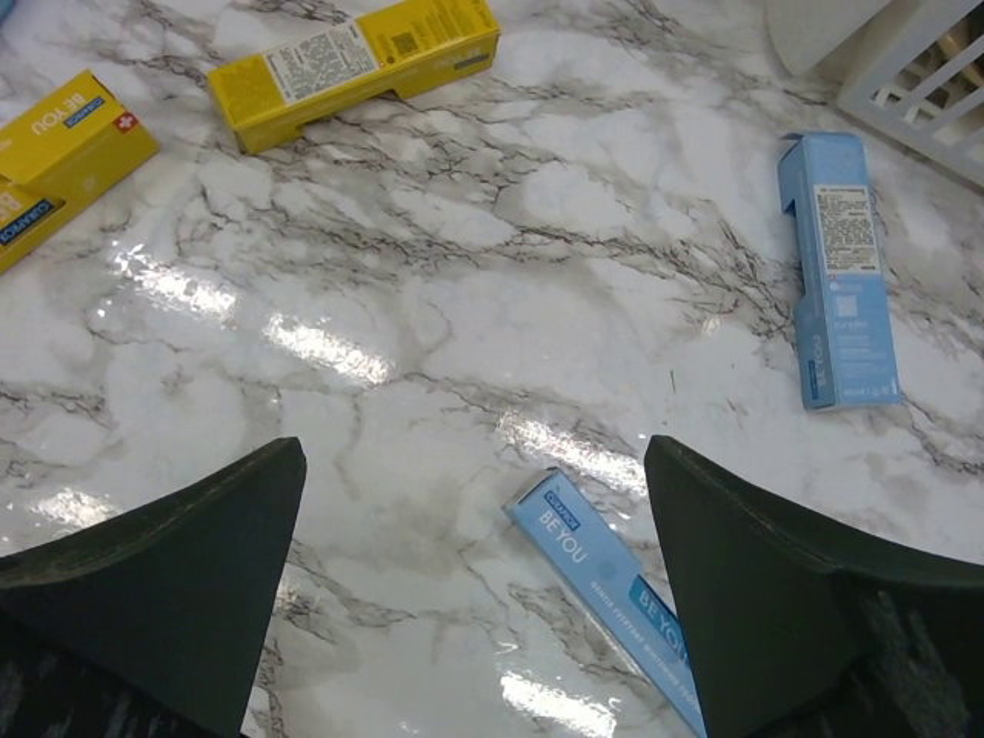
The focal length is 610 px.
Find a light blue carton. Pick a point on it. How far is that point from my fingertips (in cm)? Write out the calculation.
Where the fingertips would meet: pixel (471, 452), depth ≈ 14.9 cm
Light blue carton: pixel (846, 349), depth ≈ 32.8 cm
Forward = object depth - fingertip depth = 32.8 - 14.9 = 17.9 cm
Right of the fingertips ≈ 19.8 cm
Down from the fingertips ≈ -3.2 cm
Total distance = √(forward² + right² + down²) = √(17.9² + 19.8² + (-3.2)²) = 26.9 cm
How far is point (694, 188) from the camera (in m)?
0.37
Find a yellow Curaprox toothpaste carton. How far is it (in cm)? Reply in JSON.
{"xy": [77, 142], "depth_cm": 29.8}
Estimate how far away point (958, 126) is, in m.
0.36
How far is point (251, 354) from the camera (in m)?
0.33
